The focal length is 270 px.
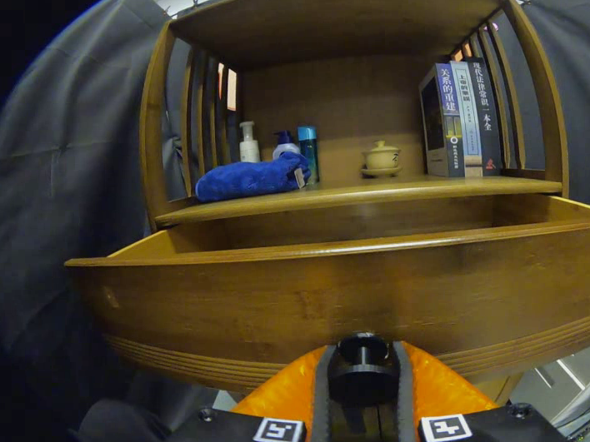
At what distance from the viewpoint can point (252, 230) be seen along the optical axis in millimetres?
491

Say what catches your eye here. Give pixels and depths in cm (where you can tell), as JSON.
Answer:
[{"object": "wooden cabinet", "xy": [358, 22]}, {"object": "round black drawer knob", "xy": [362, 363]}, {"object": "lidded teacup", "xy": [381, 157], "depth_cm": 52.4}, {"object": "blue towel", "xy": [250, 178], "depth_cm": 42.9}]

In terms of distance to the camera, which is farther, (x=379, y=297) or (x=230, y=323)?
(x=230, y=323)

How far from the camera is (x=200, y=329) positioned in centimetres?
16.6

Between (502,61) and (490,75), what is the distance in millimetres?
55

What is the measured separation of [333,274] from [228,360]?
0.371ft

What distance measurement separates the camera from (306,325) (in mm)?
146

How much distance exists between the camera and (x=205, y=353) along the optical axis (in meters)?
0.17

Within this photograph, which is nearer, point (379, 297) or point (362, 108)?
point (379, 297)

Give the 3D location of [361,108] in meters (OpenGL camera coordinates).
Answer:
(0.143, 0.316, -0.598)

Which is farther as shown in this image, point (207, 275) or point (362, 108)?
point (362, 108)

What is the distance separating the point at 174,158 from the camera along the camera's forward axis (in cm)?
116.2

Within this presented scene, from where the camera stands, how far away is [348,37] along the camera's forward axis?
1.531 ft

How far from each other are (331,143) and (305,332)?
1.874 ft

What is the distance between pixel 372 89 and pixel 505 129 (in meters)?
0.35

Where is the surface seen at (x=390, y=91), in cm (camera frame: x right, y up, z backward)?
(20.9, 37.1, -57.1)

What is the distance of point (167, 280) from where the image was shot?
160 mm

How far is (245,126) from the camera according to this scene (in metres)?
0.62
